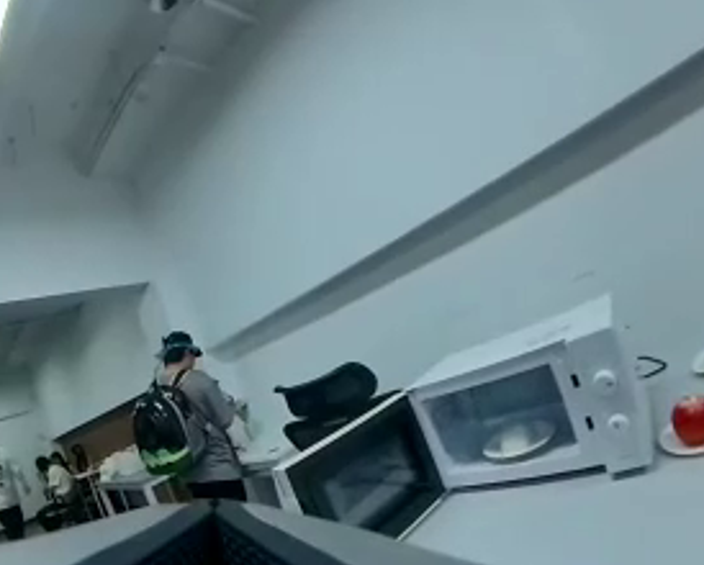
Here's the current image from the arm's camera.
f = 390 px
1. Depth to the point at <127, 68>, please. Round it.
Roughly 2.0 m from the viewpoint.
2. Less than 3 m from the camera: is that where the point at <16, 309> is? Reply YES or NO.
YES
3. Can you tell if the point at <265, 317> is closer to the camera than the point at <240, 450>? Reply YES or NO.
NO
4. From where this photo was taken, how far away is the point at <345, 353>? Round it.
I'd say 2.2 m.
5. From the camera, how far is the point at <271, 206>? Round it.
Roughly 2.2 m.
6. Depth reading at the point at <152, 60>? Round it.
The depth is 1.9 m.
